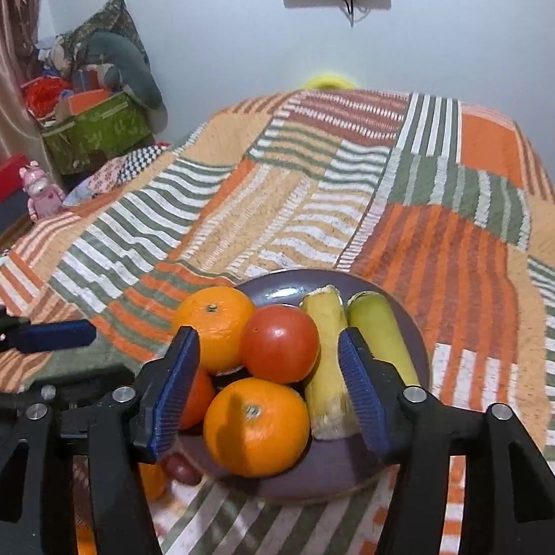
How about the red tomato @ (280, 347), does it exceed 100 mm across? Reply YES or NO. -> NO.
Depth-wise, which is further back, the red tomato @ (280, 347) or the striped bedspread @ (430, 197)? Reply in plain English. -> That's the striped bedspread.
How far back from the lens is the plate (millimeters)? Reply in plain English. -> The camera is 152 mm from the plate.
